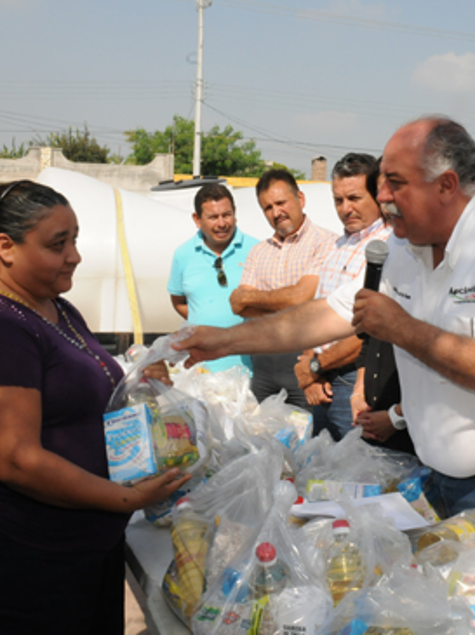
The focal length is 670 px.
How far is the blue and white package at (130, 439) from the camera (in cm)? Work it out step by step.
Edge pixels: (124, 407), (133, 483)
Real size ≈ 22.0 cm
Size in pixels = √((133 - 124)² + (483 - 407)²) = 77 px
Distance = focal length × real size / size in pixels = 670 × 22.0 / 77 = 191.4 cm
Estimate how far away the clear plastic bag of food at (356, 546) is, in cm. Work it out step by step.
Edge pixels: (326, 582), (408, 536)
Real size ≈ 24.3 cm
Size in pixels = √((408 - 326)² + (582 - 536)²) = 94 px
Distance = focal length × real size / size in pixels = 670 × 24.3 / 94 = 173.2 cm
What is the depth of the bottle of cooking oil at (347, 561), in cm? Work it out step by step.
Edge pixels: (337, 519), (337, 604)
Real size ≈ 21.8 cm
Size in pixels = 604 - 519 = 85 px
Distance = focal length × real size / size in pixels = 670 × 21.8 / 85 = 171.8 cm
